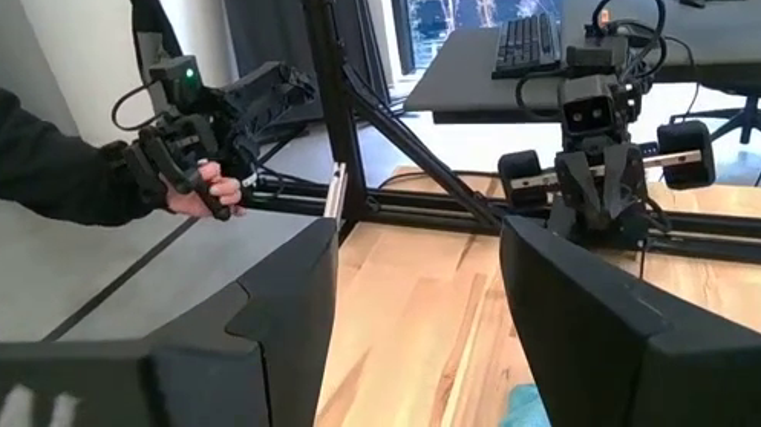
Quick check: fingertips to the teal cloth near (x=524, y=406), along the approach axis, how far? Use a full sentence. The teal cloth near (x=524, y=406) lies ahead of the gripper tips, along the gripper axis, by 24.0 cm.
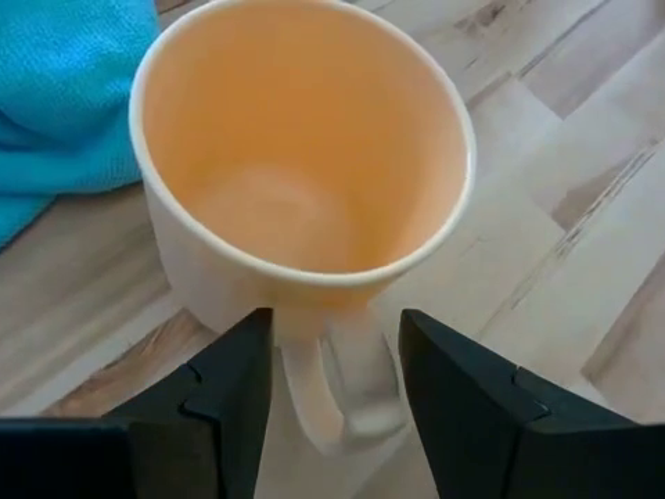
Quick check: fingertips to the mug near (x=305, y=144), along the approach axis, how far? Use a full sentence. The mug near (x=305, y=144) lies ahead of the gripper tips, along the gripper axis, by 6.2 cm.
